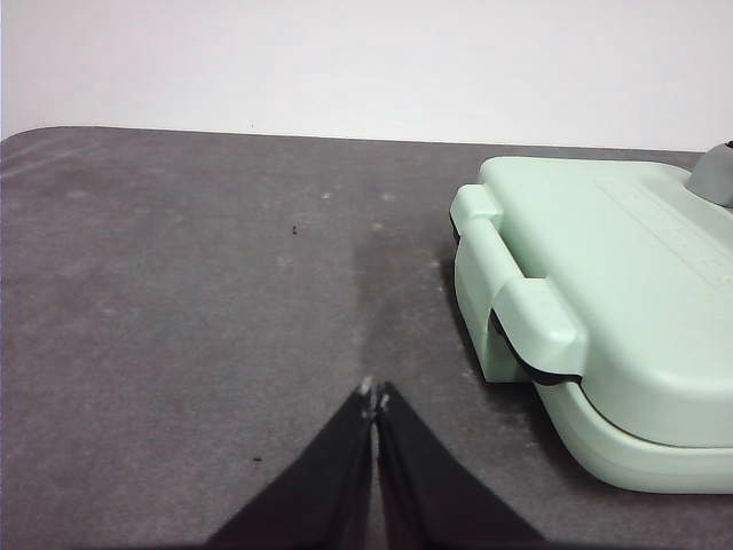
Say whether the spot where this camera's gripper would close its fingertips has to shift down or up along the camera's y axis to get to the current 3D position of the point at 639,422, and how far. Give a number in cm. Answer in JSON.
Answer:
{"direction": "down", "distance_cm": 2.7}

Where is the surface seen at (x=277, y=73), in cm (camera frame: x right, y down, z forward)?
(-12.1, -25.1, 64.9)

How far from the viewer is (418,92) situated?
2.224 ft

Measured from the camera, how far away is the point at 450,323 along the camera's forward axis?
0.355 meters

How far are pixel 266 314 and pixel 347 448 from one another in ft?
0.885

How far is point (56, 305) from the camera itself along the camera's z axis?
1.126ft

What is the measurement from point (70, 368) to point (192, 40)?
0.465 meters

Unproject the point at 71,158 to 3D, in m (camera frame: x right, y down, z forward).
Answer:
(-0.329, -0.127, 0.568)

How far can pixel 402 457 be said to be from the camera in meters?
0.085

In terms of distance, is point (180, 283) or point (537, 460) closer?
point (537, 460)

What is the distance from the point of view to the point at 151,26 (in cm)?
60.7

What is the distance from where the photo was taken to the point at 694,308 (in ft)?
0.754

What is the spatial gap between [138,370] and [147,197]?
249 millimetres

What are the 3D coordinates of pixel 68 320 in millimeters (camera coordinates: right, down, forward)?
(-194, 28, 331)

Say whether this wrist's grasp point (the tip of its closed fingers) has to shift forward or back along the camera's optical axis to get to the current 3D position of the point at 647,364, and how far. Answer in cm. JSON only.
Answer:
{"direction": "forward", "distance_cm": 7.7}

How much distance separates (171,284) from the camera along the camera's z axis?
0.373 meters

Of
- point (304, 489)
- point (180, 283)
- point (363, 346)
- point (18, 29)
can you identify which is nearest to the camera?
point (304, 489)

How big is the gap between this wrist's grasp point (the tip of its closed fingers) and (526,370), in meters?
0.129

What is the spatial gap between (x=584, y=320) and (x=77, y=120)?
66.5 centimetres

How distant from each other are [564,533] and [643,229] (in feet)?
0.556

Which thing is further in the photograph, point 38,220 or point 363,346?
point 38,220

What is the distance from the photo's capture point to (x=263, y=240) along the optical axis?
1.439 feet

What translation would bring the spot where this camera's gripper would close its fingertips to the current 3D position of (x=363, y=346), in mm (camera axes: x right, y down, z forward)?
(-8, 15, 205)

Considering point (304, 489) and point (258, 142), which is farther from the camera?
point (258, 142)

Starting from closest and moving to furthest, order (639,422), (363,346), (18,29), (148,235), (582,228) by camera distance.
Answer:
(639,422) → (582,228) → (363,346) → (148,235) → (18,29)

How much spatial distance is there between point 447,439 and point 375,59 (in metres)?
0.523

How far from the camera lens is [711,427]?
7.73 inches
